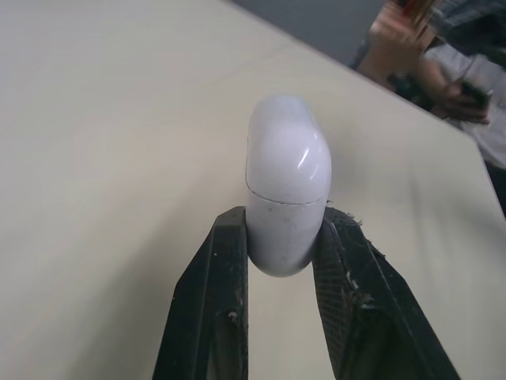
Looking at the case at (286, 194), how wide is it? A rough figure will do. Approx. 2 centimeters.
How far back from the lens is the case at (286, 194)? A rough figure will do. Approx. 7 centimeters.
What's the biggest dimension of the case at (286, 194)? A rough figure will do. Approx. 5 centimeters.
